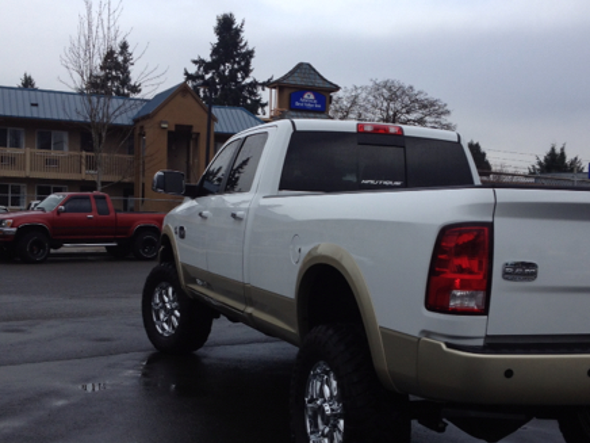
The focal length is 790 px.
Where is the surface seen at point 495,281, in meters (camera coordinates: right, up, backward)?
(0.81, -0.24, -3.18)

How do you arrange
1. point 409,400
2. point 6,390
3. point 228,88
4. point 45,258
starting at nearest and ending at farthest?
point 409,400 < point 6,390 < point 45,258 < point 228,88

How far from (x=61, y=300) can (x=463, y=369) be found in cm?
1017

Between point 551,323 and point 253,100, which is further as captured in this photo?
point 253,100

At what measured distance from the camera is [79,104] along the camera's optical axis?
40.2m

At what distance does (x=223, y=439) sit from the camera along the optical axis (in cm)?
511

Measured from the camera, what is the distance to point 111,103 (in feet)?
129

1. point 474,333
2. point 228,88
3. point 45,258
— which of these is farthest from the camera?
point 228,88

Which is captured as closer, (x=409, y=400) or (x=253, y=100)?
(x=409, y=400)

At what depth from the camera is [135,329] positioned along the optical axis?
9.53 metres

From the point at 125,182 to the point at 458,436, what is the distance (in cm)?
3661

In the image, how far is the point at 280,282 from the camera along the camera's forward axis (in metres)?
4.83

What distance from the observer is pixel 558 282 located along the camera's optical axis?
127 inches

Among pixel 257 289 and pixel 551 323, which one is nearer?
pixel 551 323

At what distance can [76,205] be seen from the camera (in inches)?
826

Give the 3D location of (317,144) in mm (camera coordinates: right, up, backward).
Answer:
(160, 549, -5659)

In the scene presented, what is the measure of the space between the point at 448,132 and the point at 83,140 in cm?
3714

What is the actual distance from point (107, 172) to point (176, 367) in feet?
107

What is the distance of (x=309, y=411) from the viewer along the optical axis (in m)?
4.22

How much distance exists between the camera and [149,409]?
19.0 ft

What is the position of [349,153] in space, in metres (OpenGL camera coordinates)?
(0.40, 0.49, -5.71)

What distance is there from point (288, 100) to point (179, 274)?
30.6 m

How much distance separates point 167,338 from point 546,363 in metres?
5.16
